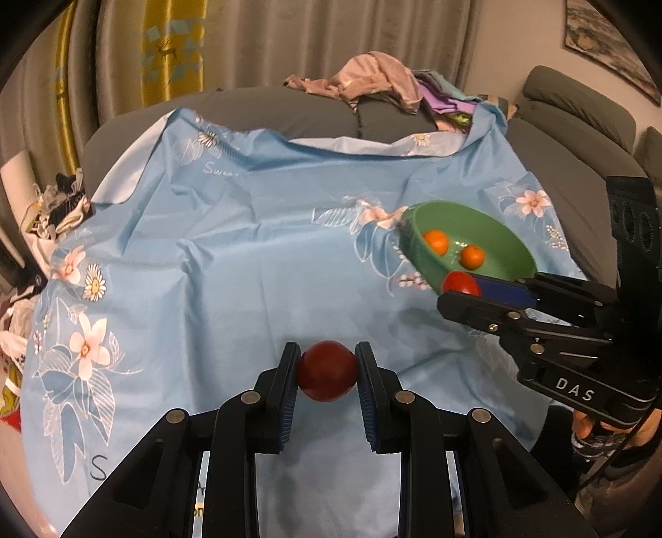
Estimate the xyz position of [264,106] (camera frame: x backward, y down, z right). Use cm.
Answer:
(-50.6, -44.0, -16.4)

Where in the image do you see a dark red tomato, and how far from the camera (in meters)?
[326, 371], 0.101 meters

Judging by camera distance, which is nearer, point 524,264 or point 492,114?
point 524,264

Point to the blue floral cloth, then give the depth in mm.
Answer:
(232, 265), 333 mm

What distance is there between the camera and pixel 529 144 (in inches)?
23.62

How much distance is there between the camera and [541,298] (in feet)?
0.416

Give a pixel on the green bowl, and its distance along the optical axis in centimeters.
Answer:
[418,257], 30.4 centimeters

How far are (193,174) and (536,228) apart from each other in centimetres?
88.1

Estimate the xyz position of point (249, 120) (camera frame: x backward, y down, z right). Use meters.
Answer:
(-0.493, -0.388, -0.191)

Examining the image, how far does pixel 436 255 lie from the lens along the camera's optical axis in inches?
10.51

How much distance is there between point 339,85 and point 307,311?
2.098 feet

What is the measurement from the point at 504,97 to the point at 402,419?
1.463 m

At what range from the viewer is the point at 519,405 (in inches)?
8.42

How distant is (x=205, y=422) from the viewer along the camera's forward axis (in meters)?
0.067

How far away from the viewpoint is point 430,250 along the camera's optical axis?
0.273m

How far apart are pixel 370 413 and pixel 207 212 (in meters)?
0.398

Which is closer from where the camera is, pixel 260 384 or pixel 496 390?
pixel 260 384

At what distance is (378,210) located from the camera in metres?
0.439

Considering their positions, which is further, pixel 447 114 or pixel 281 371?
pixel 447 114

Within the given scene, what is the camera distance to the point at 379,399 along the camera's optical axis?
78 millimetres
